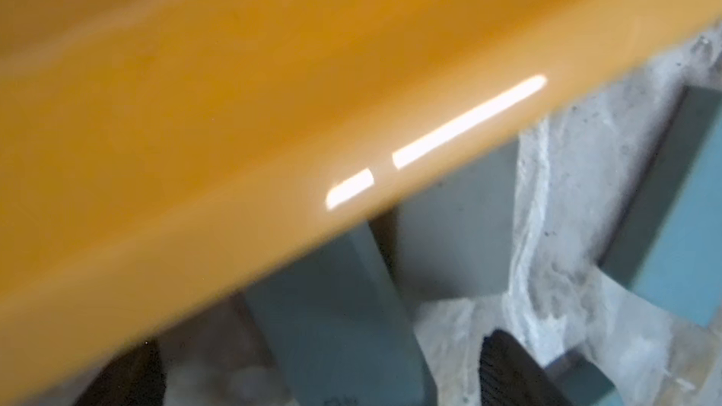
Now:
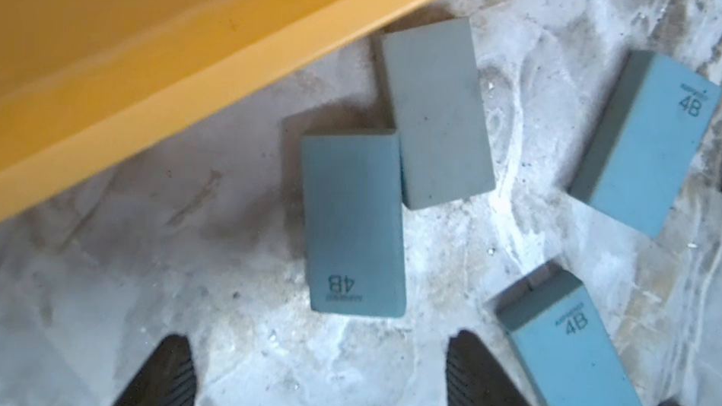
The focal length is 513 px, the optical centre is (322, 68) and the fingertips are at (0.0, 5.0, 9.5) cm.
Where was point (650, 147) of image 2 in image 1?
[710, 215]
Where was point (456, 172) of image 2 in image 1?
[473, 257]
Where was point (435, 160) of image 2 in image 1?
[444, 239]
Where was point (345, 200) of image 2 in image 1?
[328, 303]
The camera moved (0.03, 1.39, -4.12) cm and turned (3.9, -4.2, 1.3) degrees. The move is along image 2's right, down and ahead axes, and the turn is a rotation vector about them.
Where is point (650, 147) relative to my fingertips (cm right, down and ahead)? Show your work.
Match in image 1: (710, 215)
Lens distortion: small
Without the rotation = (710, 215) rotated by (-3.9, 4.2, -1.3) degrees = (787, 254)
Disparity in x = 787 − 650 = 137 px
Pixels from centre = 787 − 322 = 465 px
Depth = (focal length × move right − pixels from centre × move ahead) ÷ disparity = (513 × 0.03 − 465 × (-4.12)) ÷ 137 = (15.39 − (-1915.8)) ÷ 137 = 1931.19 ÷ 137 = 14.1 cm
Right of the camera ≈ 9.0 cm
Down from the camera ≈ 2.0 cm
Offset = (right, down, depth) − fingertips = (9.0, 2.0, 14.1) − (0.0, 5.0, 9.5) = (9.0, -3.0, 4.6) cm
If I closed now, would that point be between the fingertips? no
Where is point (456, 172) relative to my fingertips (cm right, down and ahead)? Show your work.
Match in image 1: (473, 257)
Lens distortion: small
Without the rotation = (473, 257) rotated by (-3.9, 4.2, -1.3) degrees = (525, 299)
Disparity in y = 299 − 172 = 127 px
Pixels from centre = 299 − 68 = 231 px
Depth = (focal length × move down − pixels from centre × move ahead) ÷ disparity = (513 × 1.39 − 231 × (-4.12)) ÷ 127 = (713.07 − (-951.72)) ÷ 127 = 1664.79 ÷ 127 = 13.1 cm
Right of the camera ≈ 3.4 cm
Down from the camera ≈ 2.5 cm
Offset = (right, down, depth) − fingertips = (3.4, 2.5, 13.1) − (0.0, 5.0, 9.5) = (3.4, -2.5, 3.6) cm
If I closed now, would that point be between the fingertips? no
